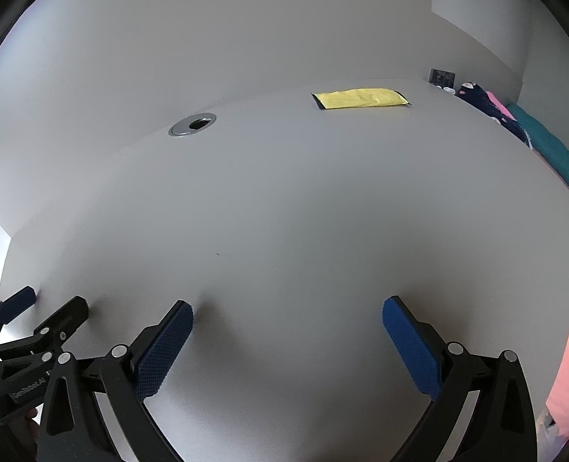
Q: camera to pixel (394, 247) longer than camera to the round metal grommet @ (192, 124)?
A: Nope
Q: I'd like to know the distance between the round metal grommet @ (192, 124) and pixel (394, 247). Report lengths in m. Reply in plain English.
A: Taking depth into account, the round metal grommet @ (192, 124) and pixel (394, 247) are 0.26 m apart.
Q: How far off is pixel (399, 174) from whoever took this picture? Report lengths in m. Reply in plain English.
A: The range from the camera to pixel (399, 174) is 0.18 m.
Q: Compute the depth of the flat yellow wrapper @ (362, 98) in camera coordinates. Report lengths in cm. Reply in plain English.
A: From the viewpoint of this photo, the flat yellow wrapper @ (362, 98) is 26 cm away.
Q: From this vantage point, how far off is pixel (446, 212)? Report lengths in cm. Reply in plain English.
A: Pixel (446, 212) lies at roughly 15 cm from the camera.
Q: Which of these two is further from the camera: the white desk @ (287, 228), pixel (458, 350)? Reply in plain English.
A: In terms of distance to the camera, between the white desk @ (287, 228) and pixel (458, 350) the larger belongs to the white desk @ (287, 228).
